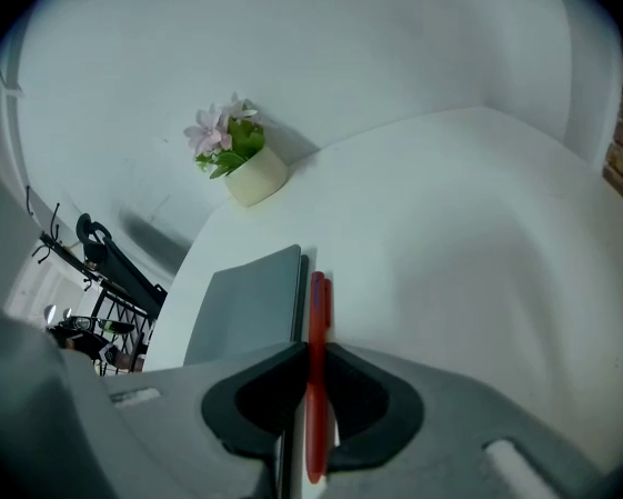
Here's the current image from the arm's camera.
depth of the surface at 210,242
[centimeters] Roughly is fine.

36 centimeters

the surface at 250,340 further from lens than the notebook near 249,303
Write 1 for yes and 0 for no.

0

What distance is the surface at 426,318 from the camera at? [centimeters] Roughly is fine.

9 centimeters

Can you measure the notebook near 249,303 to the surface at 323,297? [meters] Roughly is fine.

0.08 meters

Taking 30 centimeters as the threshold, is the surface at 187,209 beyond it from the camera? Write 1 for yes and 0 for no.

1

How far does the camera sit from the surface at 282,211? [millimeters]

267 millimeters

